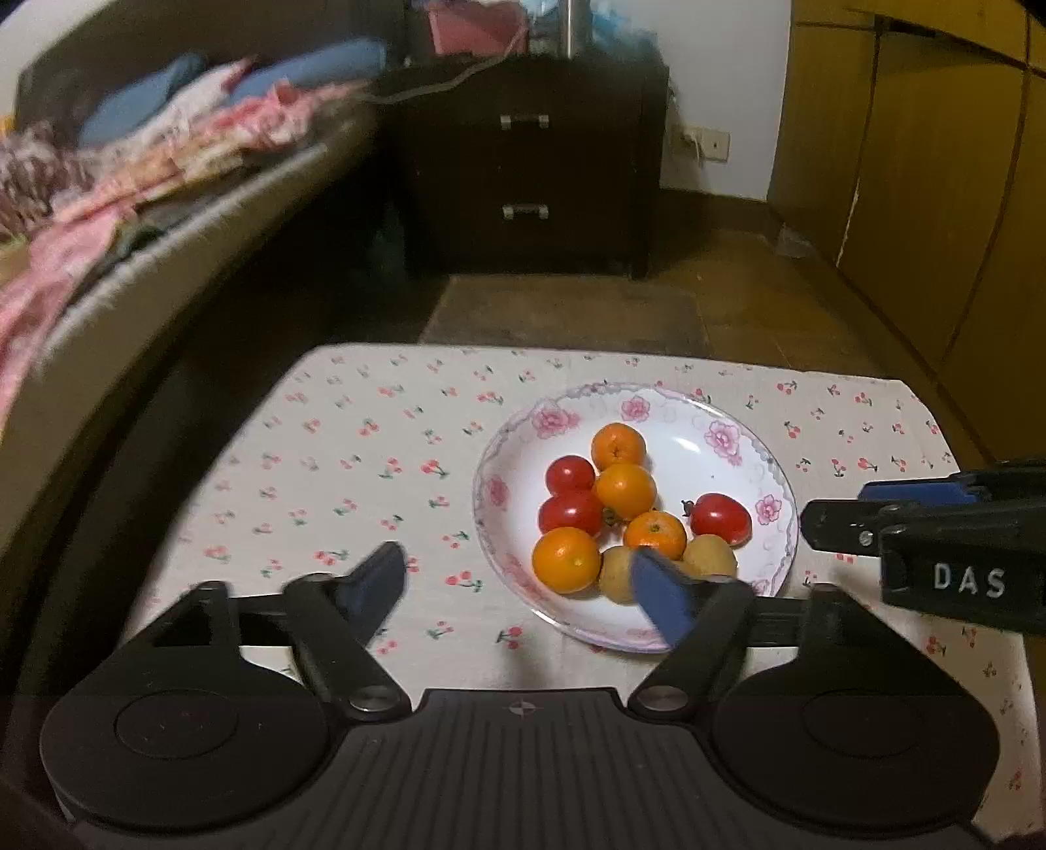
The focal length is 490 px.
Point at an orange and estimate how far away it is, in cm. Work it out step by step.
Position in the image: (564, 559)
Edge pixels: (533, 569), (598, 551)
Span in pixels = √((598 - 533)² + (569 - 551)²) = 67 px
Physical span ≈ 3.3 cm
Distance = focal length · physical span / span in pixels = 490 · 3.3 / 67 = 24.1 cm
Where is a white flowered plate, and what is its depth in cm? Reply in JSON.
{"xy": [699, 450], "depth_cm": 31.3}
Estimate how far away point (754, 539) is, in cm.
26.0
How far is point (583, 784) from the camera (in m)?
0.046
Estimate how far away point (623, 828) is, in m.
0.038
